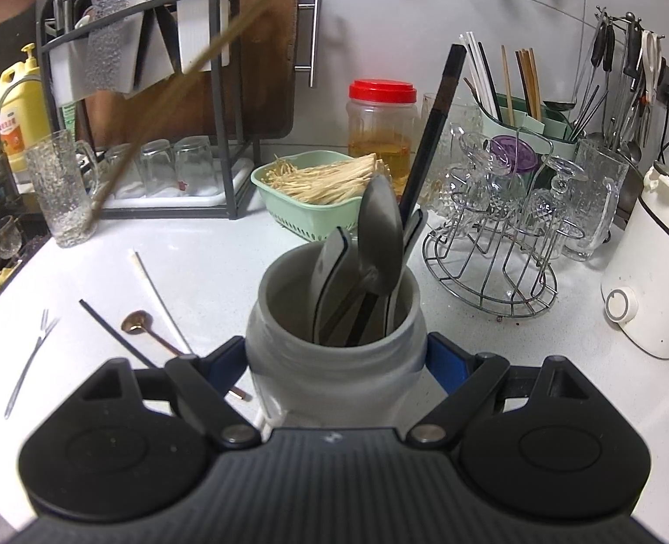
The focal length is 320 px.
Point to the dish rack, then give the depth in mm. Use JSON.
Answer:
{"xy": [215, 101], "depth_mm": 305}

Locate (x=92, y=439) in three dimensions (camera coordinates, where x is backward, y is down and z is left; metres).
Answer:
(-0.044, 0.034, 0.048)

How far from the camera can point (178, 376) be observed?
7.5cm

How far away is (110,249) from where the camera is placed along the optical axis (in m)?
0.350

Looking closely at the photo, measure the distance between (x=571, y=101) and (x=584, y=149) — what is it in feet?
0.609

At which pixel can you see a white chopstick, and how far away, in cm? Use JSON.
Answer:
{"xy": [155, 294], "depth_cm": 29.6}

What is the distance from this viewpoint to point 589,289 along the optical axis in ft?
1.045

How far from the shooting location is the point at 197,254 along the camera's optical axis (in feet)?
1.141

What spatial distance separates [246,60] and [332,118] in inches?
6.58

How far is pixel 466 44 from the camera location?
0.981 ft

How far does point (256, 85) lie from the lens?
381mm

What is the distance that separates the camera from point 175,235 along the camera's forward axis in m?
0.377

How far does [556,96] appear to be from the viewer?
391 millimetres

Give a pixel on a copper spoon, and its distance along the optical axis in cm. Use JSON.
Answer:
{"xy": [142, 326], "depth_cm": 26.1}

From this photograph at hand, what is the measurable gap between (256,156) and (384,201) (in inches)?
18.16

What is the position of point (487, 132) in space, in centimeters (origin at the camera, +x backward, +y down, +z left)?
(-36.2, -18.2, -20.2)

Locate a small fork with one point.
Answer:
(32,359)

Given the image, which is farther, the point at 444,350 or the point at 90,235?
the point at 90,235

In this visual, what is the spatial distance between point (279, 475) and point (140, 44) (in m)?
0.447

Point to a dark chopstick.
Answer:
(434, 127)

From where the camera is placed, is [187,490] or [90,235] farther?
[90,235]

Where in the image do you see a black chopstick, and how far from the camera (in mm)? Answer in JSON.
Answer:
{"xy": [111, 330], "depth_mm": 255}

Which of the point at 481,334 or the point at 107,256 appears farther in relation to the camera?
the point at 107,256
